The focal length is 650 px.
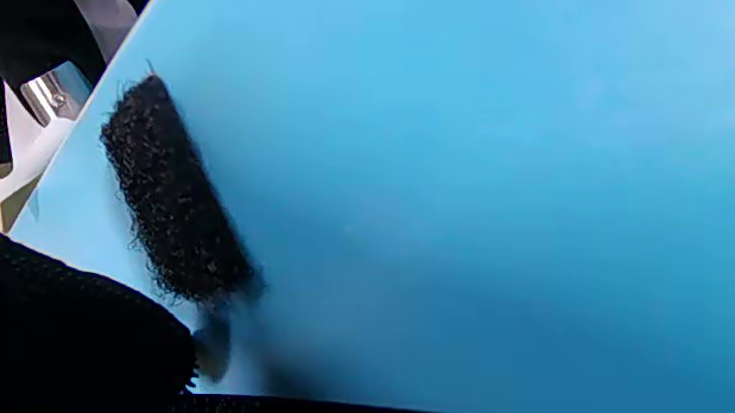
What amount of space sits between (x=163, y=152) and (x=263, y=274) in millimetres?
21

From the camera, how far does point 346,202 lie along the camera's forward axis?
0.232 feet

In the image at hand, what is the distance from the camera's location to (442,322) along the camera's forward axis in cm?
6.9

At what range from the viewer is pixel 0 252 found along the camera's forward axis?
66 millimetres

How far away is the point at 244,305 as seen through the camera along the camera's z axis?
8.5 centimetres

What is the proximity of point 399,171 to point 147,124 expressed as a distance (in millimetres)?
36

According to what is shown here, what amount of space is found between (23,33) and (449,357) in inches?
4.26

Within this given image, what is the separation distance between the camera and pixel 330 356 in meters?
0.079

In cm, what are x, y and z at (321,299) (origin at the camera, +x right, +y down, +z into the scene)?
(-0.6, 1.1, 7.7)

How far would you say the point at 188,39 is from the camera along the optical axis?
0.076m

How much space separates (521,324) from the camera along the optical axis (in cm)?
6.8

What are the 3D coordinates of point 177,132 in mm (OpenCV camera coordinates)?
(-24, -10, 81)

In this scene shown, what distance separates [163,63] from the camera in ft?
0.260

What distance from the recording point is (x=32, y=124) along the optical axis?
14.1cm

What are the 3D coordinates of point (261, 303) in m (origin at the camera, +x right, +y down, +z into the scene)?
(-0.014, 0.013, 0.083)
